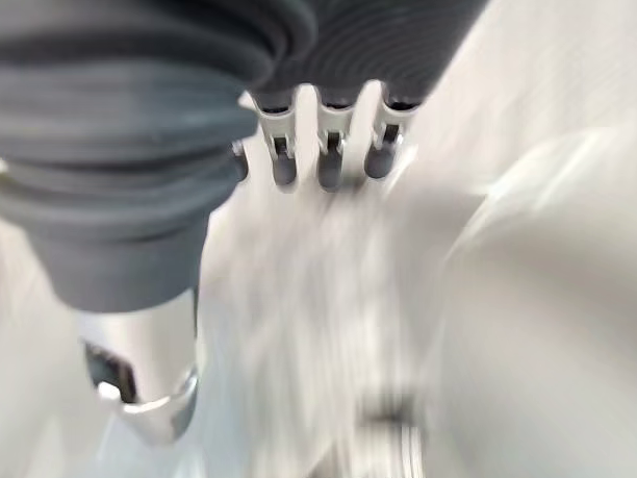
| distance camera to the point at (210, 128) | 54 millimetres |
| measured depth of the point at (249, 224) | 614 millimetres |
| the point at (271, 107) distance to camera | 120 millimetres |
